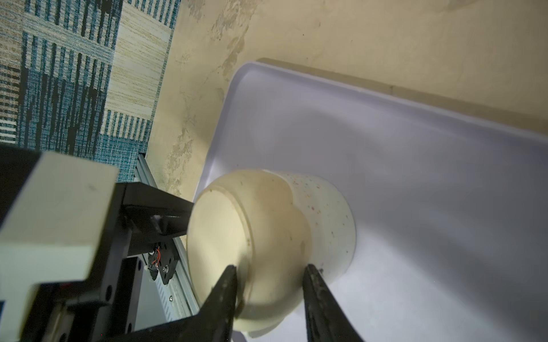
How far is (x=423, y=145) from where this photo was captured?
0.401ft

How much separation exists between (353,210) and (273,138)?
107mm

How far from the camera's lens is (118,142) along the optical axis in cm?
57.8

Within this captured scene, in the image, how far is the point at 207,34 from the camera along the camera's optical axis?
355 mm

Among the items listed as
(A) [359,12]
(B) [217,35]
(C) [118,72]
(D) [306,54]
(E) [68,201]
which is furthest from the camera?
(C) [118,72]

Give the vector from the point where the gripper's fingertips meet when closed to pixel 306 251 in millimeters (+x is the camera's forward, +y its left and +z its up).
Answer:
(4, -19, 11)

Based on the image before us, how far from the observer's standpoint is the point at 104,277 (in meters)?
0.107

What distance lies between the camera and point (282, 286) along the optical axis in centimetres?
8.9

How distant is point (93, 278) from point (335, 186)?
166 millimetres

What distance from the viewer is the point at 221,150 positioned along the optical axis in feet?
0.925

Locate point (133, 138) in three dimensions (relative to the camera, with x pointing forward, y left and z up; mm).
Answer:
(597, 425, 86)

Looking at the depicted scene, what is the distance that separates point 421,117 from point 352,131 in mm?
44

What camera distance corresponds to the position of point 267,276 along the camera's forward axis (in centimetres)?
8.7

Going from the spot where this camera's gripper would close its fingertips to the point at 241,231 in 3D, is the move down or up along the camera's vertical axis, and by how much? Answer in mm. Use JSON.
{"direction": "up", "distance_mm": 23}

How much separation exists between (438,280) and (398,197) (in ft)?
0.157

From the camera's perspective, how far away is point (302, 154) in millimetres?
185

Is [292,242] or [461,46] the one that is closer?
[292,242]

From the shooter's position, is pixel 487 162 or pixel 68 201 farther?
pixel 487 162

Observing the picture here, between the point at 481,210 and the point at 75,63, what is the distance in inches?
28.43

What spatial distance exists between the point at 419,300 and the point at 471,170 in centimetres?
7.8

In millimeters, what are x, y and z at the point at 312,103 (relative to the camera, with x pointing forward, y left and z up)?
(181, -39, 57)

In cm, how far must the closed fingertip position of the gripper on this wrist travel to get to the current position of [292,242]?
2.0

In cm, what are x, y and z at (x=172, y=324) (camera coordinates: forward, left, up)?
(10.9, 5.5, -8.3)

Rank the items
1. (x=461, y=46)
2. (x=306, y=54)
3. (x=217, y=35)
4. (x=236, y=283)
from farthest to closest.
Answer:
(x=217, y=35), (x=306, y=54), (x=461, y=46), (x=236, y=283)

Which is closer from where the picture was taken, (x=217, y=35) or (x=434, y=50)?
(x=434, y=50)

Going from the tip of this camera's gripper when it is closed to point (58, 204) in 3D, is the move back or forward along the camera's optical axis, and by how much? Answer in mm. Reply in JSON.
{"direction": "back", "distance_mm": 36}

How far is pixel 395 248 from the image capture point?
128 mm
